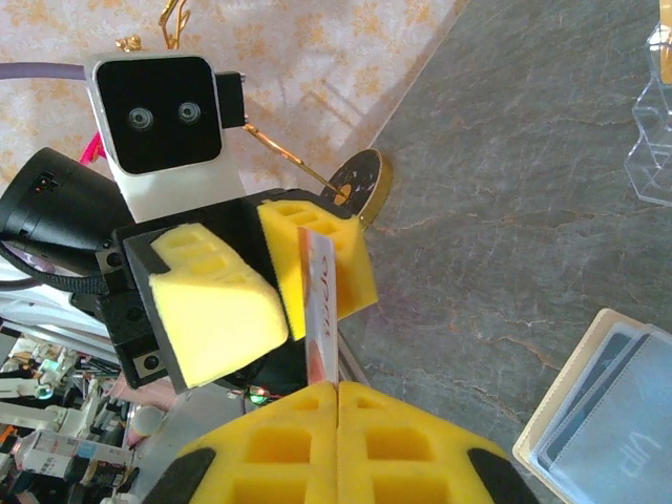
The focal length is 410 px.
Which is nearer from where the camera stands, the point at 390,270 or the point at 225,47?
the point at 390,270

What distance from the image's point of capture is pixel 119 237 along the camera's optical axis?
152 mm

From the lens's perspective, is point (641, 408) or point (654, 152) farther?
point (654, 152)

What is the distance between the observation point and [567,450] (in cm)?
21.8

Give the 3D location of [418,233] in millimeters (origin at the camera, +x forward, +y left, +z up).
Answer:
(433, -82, 16)

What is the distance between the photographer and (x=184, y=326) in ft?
0.367

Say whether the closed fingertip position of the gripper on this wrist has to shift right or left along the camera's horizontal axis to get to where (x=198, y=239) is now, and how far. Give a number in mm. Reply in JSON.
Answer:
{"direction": "left", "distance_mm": 48}

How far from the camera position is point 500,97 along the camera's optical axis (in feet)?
1.421

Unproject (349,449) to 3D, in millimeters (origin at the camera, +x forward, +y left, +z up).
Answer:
(63, -1, -31)

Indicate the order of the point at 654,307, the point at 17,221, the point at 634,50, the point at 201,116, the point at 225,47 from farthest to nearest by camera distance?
the point at 225,47, the point at 634,50, the point at 654,307, the point at 17,221, the point at 201,116

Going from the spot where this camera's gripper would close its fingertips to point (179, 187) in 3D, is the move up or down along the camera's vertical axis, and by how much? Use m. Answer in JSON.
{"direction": "up", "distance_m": 0.062}

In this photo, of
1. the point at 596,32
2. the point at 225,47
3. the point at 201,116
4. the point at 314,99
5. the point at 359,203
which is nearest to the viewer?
the point at 201,116

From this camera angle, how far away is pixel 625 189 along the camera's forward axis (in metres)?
0.275

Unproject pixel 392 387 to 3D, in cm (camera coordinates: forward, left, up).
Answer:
(35.6, -4.5, -12.1)

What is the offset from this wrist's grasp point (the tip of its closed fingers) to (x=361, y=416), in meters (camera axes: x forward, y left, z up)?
(-0.020, -0.003, 0.005)

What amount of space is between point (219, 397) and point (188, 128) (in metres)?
0.541

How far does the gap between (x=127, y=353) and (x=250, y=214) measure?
0.246ft

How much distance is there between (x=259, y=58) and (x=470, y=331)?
521 mm

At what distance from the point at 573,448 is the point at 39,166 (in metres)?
0.313

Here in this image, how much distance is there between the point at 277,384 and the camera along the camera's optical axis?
1.420ft

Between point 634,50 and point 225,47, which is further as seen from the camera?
point 225,47

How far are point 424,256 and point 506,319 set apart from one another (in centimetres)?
12.2

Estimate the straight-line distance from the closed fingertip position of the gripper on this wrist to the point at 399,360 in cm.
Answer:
28.4

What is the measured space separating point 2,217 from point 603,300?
0.335 metres

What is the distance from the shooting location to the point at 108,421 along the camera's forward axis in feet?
3.635

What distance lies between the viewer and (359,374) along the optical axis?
15.57 inches

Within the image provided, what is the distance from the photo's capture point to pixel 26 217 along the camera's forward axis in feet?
0.657
